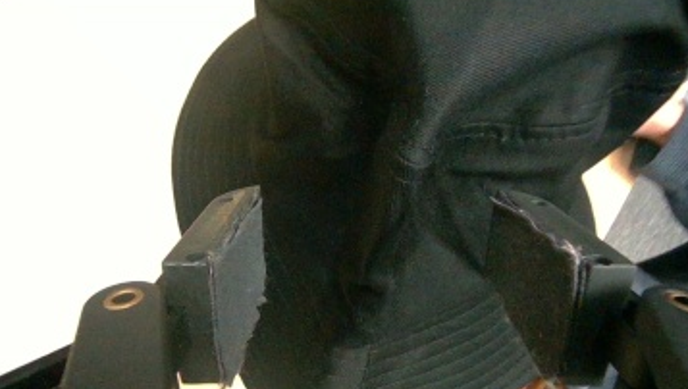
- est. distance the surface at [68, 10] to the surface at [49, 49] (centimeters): 4.2
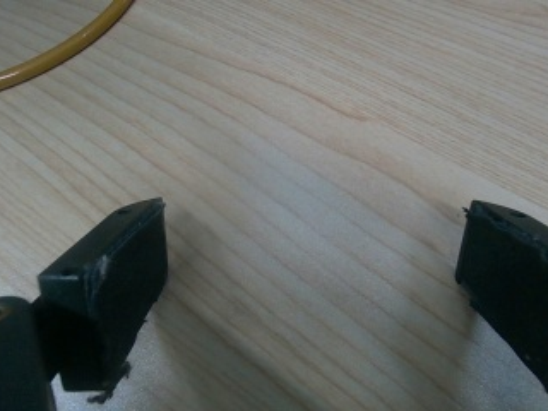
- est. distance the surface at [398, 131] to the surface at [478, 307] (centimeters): 8.8
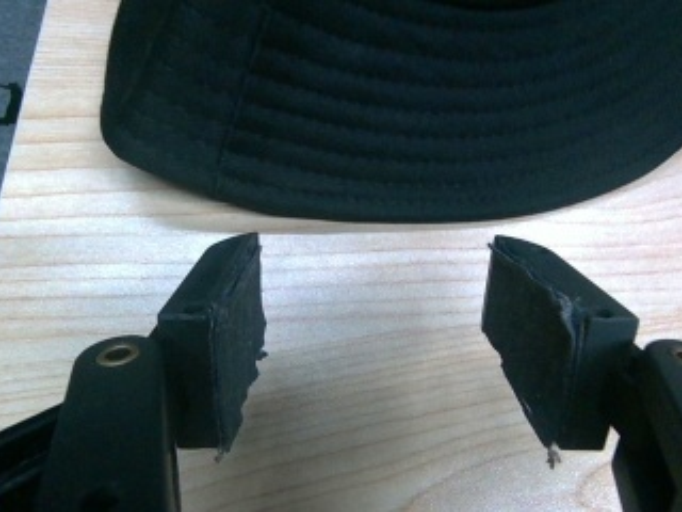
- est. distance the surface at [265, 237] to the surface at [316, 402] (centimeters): 5.0
